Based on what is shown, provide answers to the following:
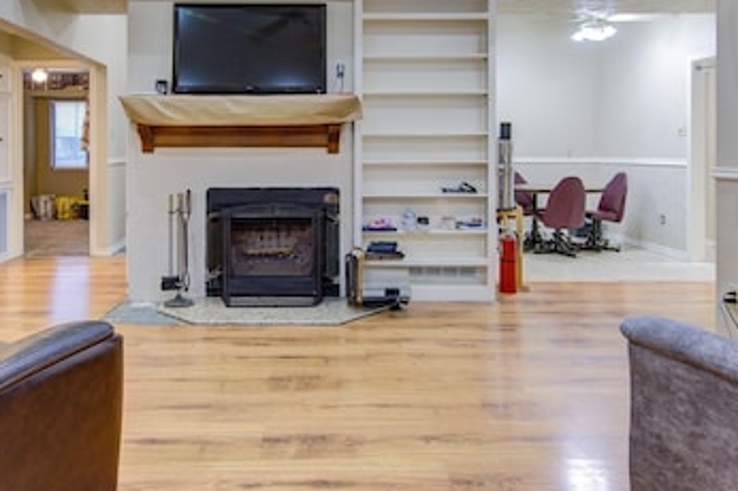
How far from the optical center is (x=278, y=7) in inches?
176

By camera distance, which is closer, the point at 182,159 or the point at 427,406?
the point at 427,406

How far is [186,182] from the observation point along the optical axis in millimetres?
4617

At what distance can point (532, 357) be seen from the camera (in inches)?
139

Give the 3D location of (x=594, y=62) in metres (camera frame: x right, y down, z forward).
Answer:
(3.00, -2.48, 8.63)

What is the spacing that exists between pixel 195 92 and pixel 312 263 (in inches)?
59.6

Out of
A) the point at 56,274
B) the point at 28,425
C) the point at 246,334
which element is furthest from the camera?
the point at 56,274

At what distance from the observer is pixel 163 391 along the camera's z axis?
286cm

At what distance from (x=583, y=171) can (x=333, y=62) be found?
5.10m

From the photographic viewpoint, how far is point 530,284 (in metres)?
5.63

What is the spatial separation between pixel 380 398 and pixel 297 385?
1.37ft

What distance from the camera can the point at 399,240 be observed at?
4953 mm

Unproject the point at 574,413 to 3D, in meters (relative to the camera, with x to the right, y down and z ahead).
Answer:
(0.86, 0.71, 2.77)

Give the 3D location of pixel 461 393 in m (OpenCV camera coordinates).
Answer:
(0.42, 0.68, 2.96)

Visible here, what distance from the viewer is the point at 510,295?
514cm

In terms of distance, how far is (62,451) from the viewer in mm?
1505

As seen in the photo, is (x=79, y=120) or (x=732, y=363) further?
(x=79, y=120)

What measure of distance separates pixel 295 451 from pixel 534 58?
7.55 metres

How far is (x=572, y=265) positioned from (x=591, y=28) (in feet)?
8.12

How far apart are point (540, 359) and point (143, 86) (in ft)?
10.9

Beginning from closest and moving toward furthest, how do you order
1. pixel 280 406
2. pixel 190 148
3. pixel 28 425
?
pixel 28 425, pixel 280 406, pixel 190 148

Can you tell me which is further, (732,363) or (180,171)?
(180,171)

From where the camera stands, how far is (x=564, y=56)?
862 cm
